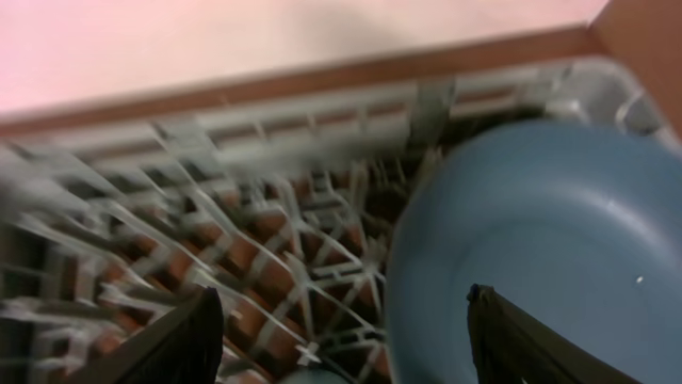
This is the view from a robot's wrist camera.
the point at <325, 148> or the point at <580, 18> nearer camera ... The point at <325, 148>
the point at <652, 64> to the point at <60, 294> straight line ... 60.1 centimetres
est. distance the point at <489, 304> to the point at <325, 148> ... 22.6 centimetres
